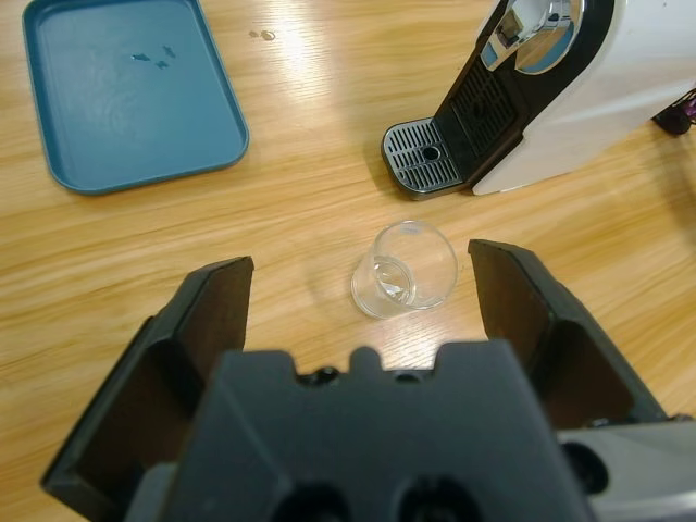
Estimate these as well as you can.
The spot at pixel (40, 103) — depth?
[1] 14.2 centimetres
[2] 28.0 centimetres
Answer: [2]
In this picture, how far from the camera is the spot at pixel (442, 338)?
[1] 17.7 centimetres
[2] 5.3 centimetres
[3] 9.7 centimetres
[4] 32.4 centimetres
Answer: [4]
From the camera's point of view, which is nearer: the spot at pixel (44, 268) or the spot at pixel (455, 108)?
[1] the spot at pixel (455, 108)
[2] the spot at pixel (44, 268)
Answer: [2]
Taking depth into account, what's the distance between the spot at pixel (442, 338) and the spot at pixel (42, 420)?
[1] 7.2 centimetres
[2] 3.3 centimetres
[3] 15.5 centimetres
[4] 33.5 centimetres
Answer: [4]
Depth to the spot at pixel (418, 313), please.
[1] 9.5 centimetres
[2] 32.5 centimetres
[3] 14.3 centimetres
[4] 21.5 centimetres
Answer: [2]
